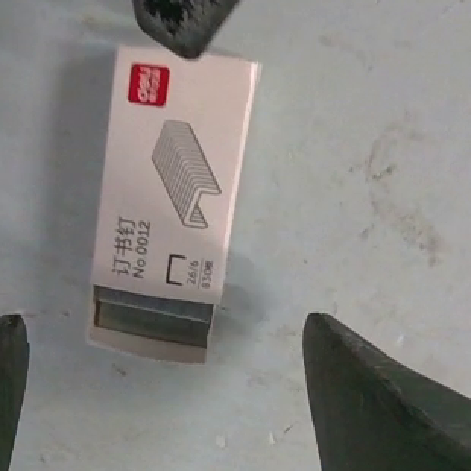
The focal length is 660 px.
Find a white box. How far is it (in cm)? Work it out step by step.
Pixel: (181, 101)
Opposite edges: (102, 196), (233, 213)
Size in pixels = √((233 − 102)² + (213 − 196)²) = 132 px
Real size ≈ 3.0 cm
Depth = focal length × real size / size in pixels = 660 × 3.0 / 132 = 15.0 cm
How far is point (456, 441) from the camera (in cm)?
7.6
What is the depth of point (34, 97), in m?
0.157
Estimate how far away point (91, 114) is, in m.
0.157
